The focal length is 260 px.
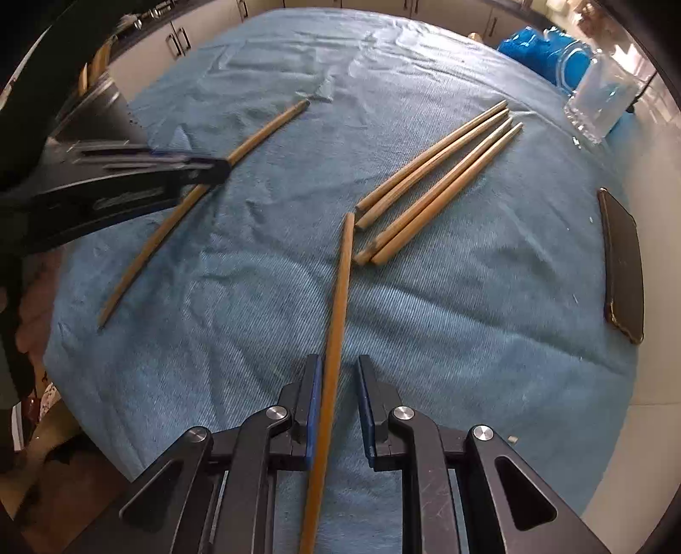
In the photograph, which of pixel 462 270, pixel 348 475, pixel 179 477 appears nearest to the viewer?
pixel 179 477

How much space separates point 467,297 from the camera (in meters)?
0.138

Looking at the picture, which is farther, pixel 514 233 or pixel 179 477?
pixel 514 233

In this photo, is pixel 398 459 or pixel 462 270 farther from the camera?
pixel 462 270

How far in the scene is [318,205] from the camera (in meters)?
0.155

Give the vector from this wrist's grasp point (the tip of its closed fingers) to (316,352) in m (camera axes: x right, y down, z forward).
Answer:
(-0.011, -0.007, 0.003)

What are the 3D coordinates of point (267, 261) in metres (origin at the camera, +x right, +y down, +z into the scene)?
(-0.039, -0.018, 0.146)

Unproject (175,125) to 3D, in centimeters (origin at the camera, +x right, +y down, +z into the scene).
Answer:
(-16.0, -16.8, 18.4)

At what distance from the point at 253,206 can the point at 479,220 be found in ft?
0.486

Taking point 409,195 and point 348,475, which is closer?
point 348,475

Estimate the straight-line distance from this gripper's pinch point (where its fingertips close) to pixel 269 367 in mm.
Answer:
36

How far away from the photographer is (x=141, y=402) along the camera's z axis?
4.83 inches

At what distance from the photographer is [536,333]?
13.1cm

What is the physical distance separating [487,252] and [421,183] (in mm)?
63

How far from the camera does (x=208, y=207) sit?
157mm

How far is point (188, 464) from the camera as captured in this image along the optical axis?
2.02 inches

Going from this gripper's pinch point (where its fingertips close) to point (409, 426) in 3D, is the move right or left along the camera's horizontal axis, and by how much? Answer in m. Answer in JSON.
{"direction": "right", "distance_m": 0.022}

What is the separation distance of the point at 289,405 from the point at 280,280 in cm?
7.5

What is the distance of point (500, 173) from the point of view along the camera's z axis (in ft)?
0.529

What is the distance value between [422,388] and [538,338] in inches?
3.48

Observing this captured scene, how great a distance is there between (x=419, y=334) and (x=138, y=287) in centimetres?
18.4

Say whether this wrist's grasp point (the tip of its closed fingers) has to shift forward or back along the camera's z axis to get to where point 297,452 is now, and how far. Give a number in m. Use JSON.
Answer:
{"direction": "back", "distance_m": 0.062}

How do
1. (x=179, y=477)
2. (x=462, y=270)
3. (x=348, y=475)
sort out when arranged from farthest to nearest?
(x=462, y=270) > (x=348, y=475) > (x=179, y=477)

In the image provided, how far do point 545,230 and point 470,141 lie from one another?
9.4 centimetres

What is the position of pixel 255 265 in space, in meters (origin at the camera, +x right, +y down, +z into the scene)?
(-0.046, -0.016, 0.145)

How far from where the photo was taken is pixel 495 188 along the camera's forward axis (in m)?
0.157

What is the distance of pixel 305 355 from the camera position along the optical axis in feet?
0.432
